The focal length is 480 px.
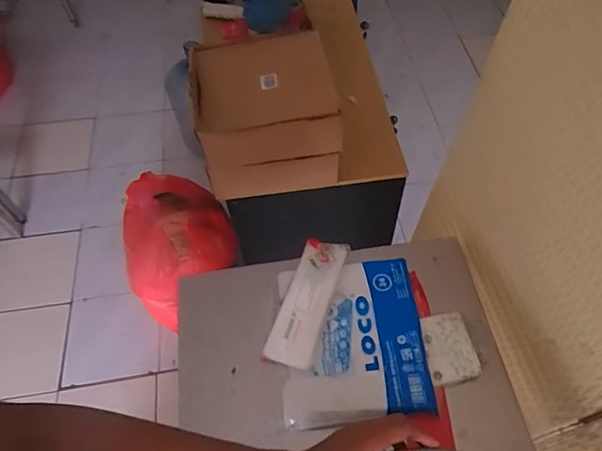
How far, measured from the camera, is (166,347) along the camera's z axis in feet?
5.267

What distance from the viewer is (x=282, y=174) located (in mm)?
943

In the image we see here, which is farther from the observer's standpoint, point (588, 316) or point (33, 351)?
point (33, 351)

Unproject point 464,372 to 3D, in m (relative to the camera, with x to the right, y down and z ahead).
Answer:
(0.249, 0.224, 0.715)

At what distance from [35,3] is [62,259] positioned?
123.4cm

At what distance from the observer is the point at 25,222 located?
1.825 metres

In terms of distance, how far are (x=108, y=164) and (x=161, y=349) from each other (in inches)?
31.00

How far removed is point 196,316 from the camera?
30.73 inches

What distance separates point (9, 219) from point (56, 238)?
0.517ft

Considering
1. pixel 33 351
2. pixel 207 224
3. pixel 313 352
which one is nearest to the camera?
pixel 313 352

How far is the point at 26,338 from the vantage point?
5.347ft

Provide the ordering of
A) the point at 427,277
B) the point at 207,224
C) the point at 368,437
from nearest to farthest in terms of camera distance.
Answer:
the point at 368,437, the point at 427,277, the point at 207,224

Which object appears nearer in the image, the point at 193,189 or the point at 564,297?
the point at 564,297

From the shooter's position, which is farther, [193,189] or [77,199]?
[77,199]

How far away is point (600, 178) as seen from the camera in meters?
0.531

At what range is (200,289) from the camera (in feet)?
2.618

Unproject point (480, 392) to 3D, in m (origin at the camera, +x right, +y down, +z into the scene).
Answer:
(0.282, 0.262, 0.733)

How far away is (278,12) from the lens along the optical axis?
3.773 ft

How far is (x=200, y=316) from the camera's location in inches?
30.73

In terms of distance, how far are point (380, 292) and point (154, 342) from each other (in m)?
1.067

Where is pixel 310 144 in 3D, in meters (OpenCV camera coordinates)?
(0.020, -0.151, 0.892)

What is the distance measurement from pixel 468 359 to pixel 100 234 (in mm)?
1509

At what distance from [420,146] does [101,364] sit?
60.40 inches
